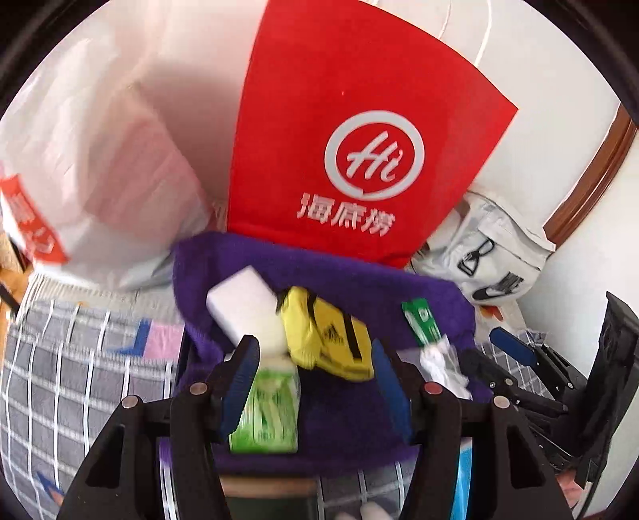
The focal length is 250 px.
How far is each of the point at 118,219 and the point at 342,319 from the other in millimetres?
209

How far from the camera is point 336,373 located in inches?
7.36

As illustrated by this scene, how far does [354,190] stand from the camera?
0.205 meters

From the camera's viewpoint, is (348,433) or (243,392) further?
(348,433)

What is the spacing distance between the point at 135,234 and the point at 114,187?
4.8 cm

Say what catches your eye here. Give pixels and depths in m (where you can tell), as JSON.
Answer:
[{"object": "yellow pouch", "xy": [324, 336]}, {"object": "white sponge block", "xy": [244, 300], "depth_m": 0.197}, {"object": "green tissue pack", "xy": [268, 404], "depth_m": 0.154}, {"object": "checked bedsheet", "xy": [72, 360]}]

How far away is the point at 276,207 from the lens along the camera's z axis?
0.219 meters

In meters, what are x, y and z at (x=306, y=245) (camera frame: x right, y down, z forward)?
(-0.009, -0.035, 0.259)

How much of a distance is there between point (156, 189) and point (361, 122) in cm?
16.1

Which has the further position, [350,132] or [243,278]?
[243,278]

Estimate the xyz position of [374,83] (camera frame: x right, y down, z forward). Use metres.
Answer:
(0.041, -0.135, 0.127)

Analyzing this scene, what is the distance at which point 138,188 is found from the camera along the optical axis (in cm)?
12.8

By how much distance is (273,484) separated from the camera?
108 millimetres

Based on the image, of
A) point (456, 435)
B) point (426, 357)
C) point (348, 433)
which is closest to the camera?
point (456, 435)

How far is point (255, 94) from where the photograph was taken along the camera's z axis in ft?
0.433

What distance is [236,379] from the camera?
0.276ft

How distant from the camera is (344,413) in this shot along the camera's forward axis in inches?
7.96

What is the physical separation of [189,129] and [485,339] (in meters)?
0.527
